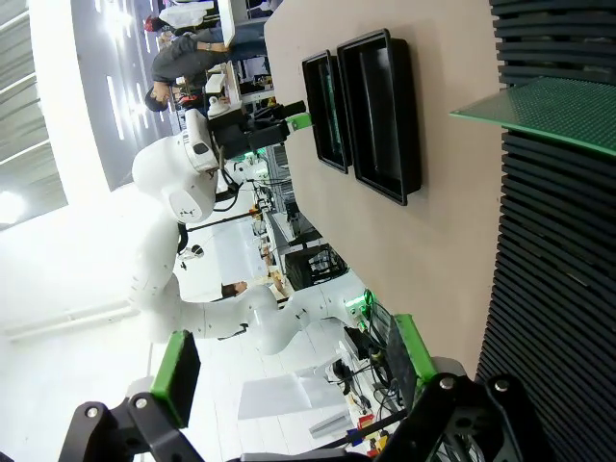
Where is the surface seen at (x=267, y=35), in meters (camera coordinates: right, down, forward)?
(-0.122, -0.586, 0.887)

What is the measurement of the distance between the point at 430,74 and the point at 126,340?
467.4 cm

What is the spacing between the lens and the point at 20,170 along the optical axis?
3.154 metres

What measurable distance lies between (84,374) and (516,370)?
14.641 feet

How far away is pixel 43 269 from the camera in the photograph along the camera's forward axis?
11.983ft

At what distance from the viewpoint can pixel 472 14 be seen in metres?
0.215

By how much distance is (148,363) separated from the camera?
3.623 metres

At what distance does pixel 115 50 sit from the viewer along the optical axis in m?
4.305

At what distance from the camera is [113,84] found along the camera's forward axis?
425.1 cm

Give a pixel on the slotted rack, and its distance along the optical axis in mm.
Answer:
[558, 289], 193 mm

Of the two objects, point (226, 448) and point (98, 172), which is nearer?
point (226, 448)

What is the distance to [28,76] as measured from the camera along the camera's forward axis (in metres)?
2.771

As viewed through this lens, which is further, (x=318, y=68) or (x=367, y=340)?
(x=367, y=340)

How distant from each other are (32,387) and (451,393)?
4778 mm

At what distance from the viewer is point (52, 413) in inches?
106.46

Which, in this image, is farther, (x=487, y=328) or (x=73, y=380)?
(x=73, y=380)

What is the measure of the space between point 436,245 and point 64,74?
4.345 m

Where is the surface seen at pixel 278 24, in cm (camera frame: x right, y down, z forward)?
(-7.5, -51.9, 73.8)
